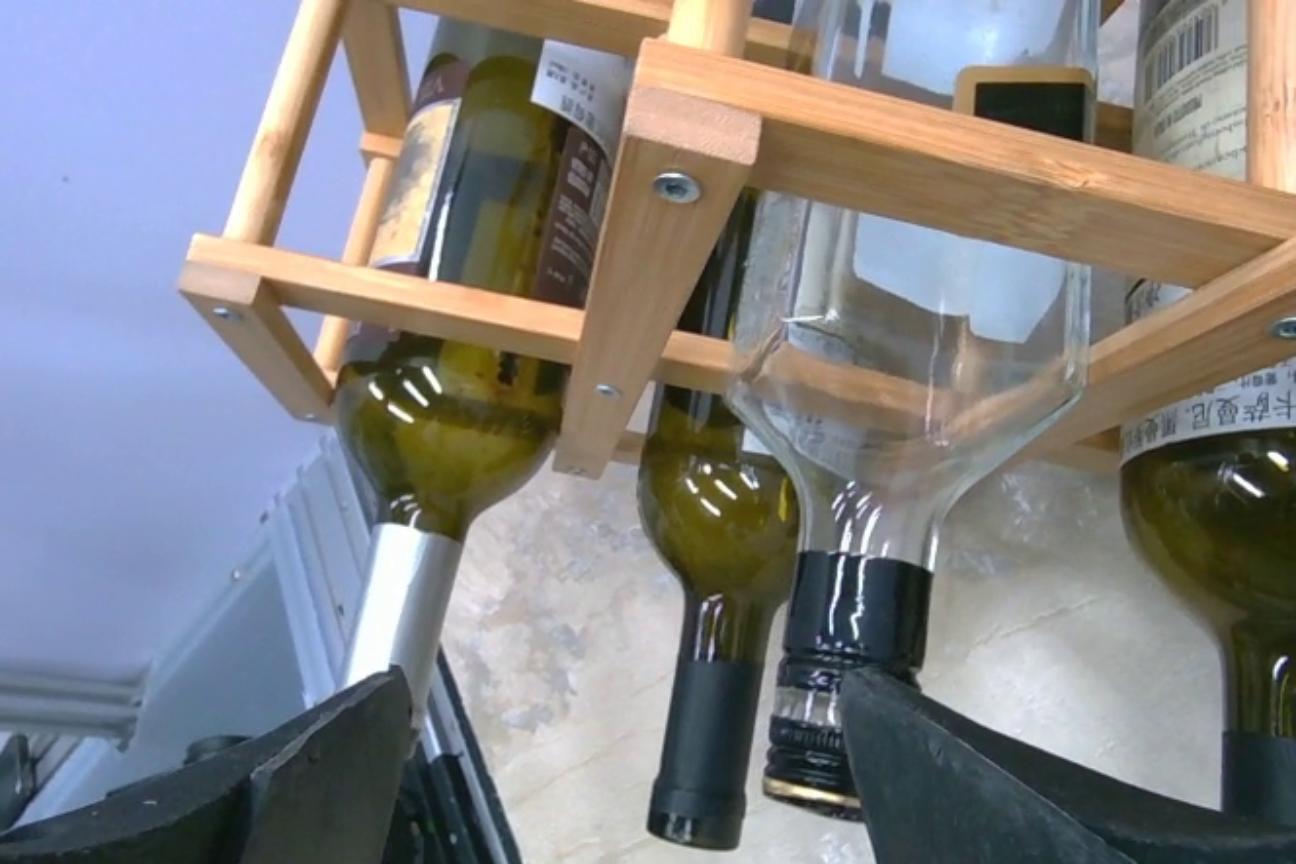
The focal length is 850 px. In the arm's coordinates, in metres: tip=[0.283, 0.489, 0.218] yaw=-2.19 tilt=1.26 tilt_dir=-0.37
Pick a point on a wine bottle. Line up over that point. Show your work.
Wine bottle: pixel (1287, 486)
Spot straight below the gripper: (977, 771)
Gap right in the picture ≈ 0.104 m
Gap up in the picture ≈ 0.041 m
Picture right, in the arm's axes = (cos(yaw), sin(yaw)) = (cos(-2.19), sin(-2.19)) = (-0.580, -0.814)
Picture up, in the arm's axes = (-sin(yaw), cos(yaw)) = (0.814, -0.580)
Move = gap right × picture right + gap up × picture up = 0.104 × (-0.580, -0.814) + 0.041 × (0.814, -0.580) = (-0.027, -0.108) m
Target = tip + move = (0.283, 0.489) + (-0.027, -0.108) = (0.256, 0.381) m
Length of the move = √((-0.027)² + (-0.108)²) = 0.111 m
Lined up before the move (within 0.02 m)? 0.111 ≥ 0.02, so no
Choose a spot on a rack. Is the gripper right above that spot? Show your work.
Rack: pixel (1281, 256)
Spot straight below the gripper: (977, 771)
Gap right in the picture ≈ 0.109 m
Gap up in the picture ≈ 0.056 m
Picture right, in the arm's axes = (cos(yaw), sin(yaw)) = (cos(-2.19), sin(-2.19)) = (-0.580, -0.814)
Picture up, in the arm's axes = (-sin(yaw), cos(yaw)) = (0.814, -0.580)
Move = gap right × picture right + gap up × picture up = 0.109 × (-0.580, -0.814) + 0.056 × (0.814, -0.580) = (-0.018, -0.121) m
Target = tip + move = (0.283, 0.489) + (-0.018, -0.121) = (0.265, 0.368) m
Length of the move = √((-0.018)² + (-0.121)²) = 0.122 m
Lined up (within 0.02 m)? 0.122 ≥ 0.02, so no
